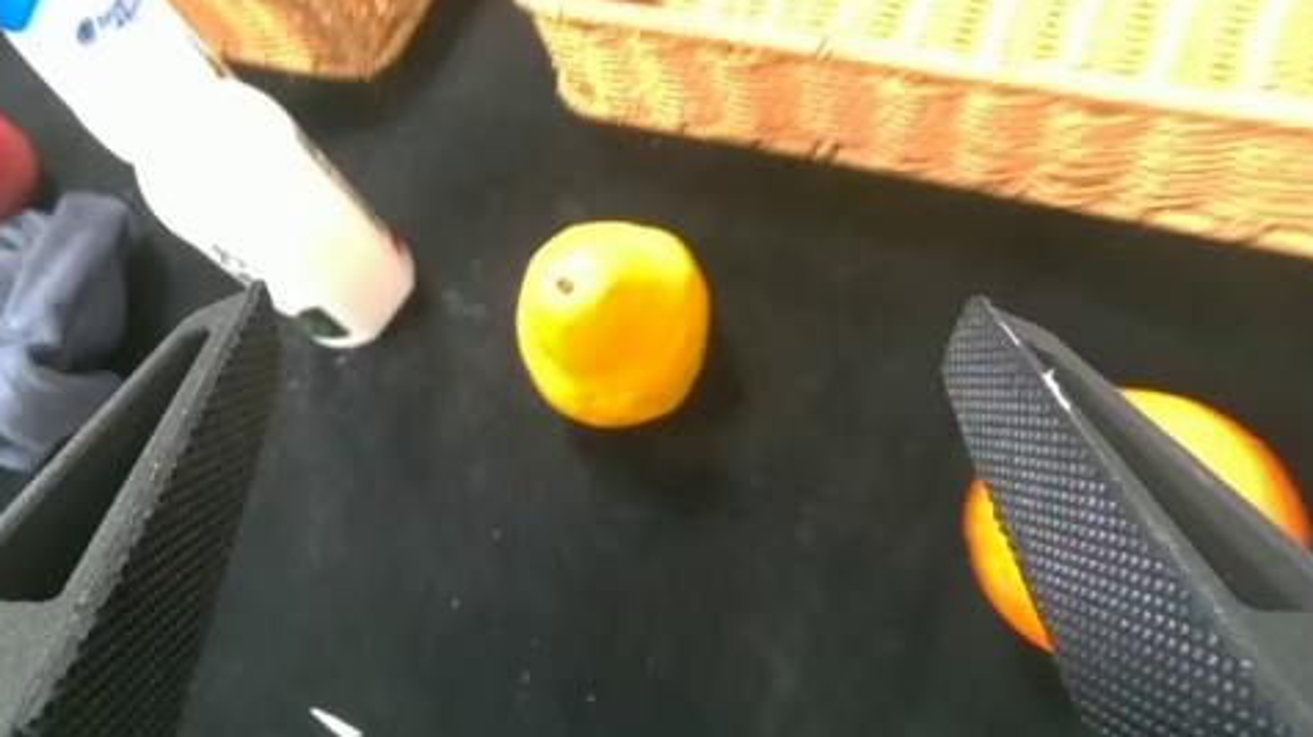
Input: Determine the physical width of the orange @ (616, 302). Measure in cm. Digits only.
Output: 6.6
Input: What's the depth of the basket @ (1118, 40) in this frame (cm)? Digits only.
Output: 32.2
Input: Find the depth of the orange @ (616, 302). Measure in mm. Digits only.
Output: 276
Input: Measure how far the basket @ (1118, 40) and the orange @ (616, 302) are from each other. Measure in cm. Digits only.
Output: 21.6
